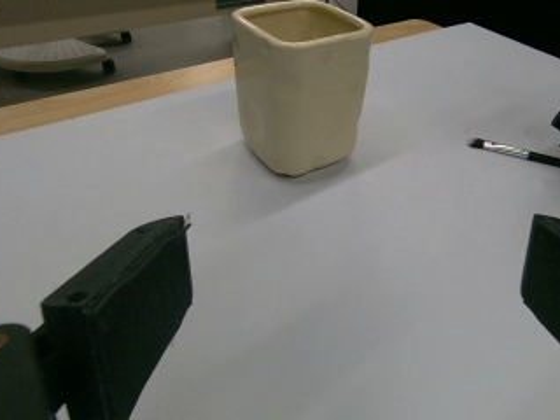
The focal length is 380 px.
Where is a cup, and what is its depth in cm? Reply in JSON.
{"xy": [301, 86], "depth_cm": 24.4}
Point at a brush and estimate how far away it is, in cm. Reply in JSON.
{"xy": [559, 163], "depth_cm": 34.1}
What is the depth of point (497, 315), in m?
0.224
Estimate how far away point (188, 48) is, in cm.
195.1
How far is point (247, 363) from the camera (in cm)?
19.5
